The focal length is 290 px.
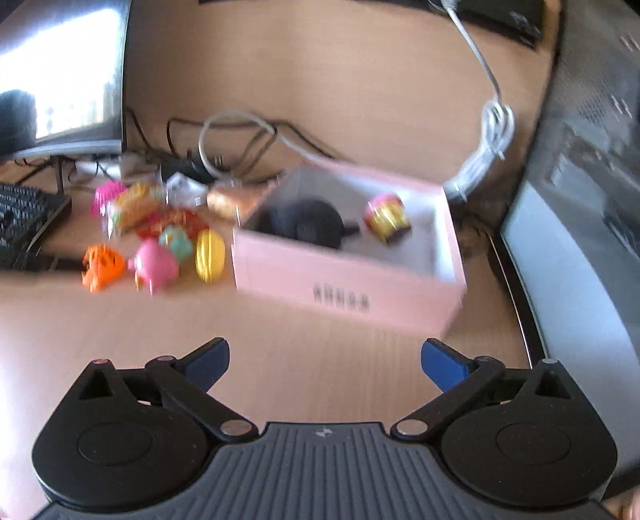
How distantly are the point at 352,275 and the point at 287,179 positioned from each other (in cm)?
15.9

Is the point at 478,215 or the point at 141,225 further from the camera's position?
the point at 478,215

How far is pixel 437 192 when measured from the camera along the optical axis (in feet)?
1.14

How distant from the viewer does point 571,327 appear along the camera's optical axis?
0.571ft

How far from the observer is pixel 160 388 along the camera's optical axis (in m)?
0.07

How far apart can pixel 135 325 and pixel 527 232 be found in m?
0.41

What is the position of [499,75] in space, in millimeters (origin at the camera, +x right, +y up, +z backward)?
(230, 256, -279)

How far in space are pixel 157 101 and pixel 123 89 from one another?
0.496ft

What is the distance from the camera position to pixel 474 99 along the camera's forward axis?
31.2cm

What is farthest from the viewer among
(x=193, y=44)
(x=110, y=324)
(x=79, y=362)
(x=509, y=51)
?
(x=193, y=44)

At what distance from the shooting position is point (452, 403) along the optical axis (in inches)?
2.41

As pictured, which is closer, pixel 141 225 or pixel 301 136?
pixel 141 225

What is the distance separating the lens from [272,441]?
48 mm

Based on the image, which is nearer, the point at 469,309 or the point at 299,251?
the point at 299,251

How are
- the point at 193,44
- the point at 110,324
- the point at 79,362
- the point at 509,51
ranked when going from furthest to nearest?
the point at 193,44 > the point at 509,51 > the point at 110,324 > the point at 79,362

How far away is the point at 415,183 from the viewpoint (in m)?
0.35

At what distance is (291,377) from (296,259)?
0.295 ft

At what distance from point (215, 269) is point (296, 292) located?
0.08 m

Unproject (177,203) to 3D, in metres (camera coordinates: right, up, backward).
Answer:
(-0.188, 0.083, -0.342)

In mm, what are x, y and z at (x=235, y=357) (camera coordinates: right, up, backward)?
(-69, -69, -218)

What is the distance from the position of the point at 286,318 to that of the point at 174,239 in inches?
5.23

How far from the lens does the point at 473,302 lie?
291mm

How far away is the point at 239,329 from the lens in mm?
238
